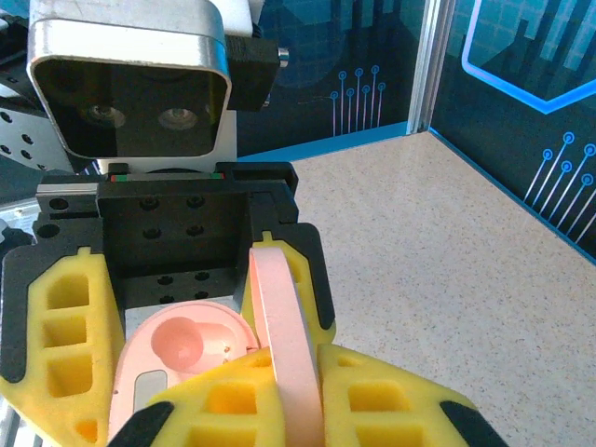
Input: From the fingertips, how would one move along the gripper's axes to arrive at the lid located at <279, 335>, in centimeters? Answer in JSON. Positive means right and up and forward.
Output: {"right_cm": -0.5, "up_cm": 1.9, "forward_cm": -1.0}
